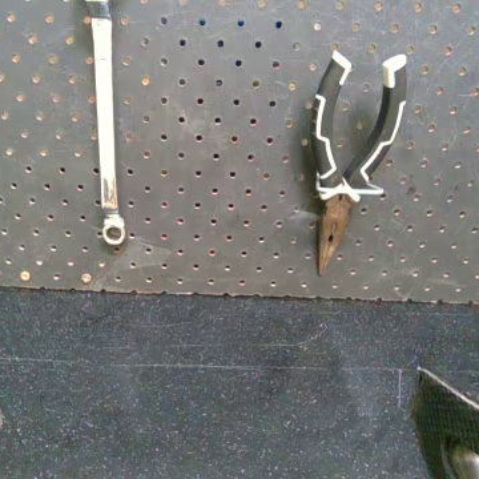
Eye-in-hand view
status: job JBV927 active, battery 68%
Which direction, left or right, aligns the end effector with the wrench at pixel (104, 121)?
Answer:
left
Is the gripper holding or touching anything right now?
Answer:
No, it doesn't appear to be holding or touching anything.
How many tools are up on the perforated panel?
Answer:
There are two tools on the panel.
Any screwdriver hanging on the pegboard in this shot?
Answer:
No, none visible.
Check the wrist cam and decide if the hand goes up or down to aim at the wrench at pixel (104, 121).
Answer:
up
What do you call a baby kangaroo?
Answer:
A joey.
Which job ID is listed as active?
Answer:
The active job is JBV927.
